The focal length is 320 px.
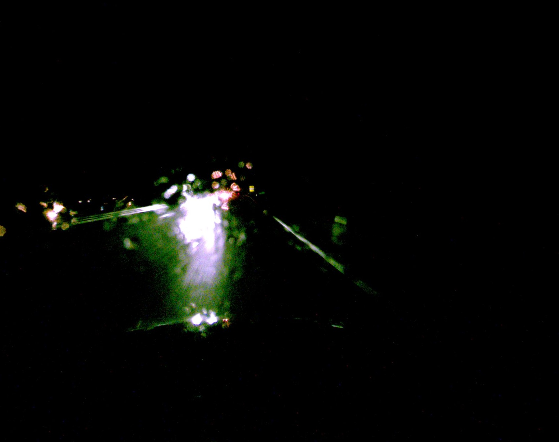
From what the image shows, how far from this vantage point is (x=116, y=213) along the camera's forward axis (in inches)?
588

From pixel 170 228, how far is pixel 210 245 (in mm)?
5756

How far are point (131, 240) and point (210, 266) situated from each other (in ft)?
16.3

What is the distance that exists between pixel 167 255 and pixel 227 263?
69.7 inches

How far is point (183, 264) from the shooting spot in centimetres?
685

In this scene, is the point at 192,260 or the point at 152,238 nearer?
the point at 192,260

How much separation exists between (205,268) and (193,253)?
1842 millimetres

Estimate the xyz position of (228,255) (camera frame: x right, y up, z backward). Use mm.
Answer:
(-1235, -830, -7835)

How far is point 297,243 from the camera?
9696mm

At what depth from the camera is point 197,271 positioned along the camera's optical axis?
6.49m

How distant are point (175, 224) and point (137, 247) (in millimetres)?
6867

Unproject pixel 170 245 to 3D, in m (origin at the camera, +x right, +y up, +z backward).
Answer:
(-3.15, -0.72, -9.10)

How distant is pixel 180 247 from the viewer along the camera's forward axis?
9.00m

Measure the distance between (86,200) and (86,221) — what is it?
31.2 inches

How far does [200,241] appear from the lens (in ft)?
33.2

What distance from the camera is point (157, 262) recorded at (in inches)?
270

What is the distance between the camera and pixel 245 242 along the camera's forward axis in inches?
387

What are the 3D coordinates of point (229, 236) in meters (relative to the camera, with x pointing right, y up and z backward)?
(-1.71, -0.55, -11.14)

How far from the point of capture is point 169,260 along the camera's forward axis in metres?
7.16
